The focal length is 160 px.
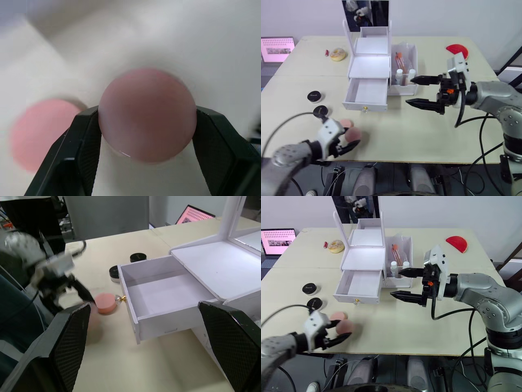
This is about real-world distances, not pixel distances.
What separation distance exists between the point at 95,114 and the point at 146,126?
2.6 cm

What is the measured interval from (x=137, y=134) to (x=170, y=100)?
0.023 m

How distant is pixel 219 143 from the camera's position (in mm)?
62

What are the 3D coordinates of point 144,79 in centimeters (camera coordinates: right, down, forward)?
(0.8, -0.9, 8.4)

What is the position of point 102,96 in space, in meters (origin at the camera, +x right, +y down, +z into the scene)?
(-0.014, 0.000, 0.086)

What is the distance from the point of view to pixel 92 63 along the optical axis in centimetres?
15.8

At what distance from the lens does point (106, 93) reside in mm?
86

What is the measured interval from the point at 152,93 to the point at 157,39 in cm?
11.3

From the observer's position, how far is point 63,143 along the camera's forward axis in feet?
0.200

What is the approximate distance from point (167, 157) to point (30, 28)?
0.194m

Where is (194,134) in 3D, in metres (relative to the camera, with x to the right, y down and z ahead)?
(0.033, 0.019, 0.082)

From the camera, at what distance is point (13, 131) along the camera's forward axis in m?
0.117

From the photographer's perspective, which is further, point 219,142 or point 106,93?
point 106,93

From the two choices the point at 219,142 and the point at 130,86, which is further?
the point at 130,86

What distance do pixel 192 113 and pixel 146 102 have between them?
0.024 meters

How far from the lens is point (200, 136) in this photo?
7.6 centimetres

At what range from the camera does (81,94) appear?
14.1cm

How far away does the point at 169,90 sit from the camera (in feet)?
0.265

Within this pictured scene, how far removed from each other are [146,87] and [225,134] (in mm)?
40

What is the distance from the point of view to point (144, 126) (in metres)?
0.074
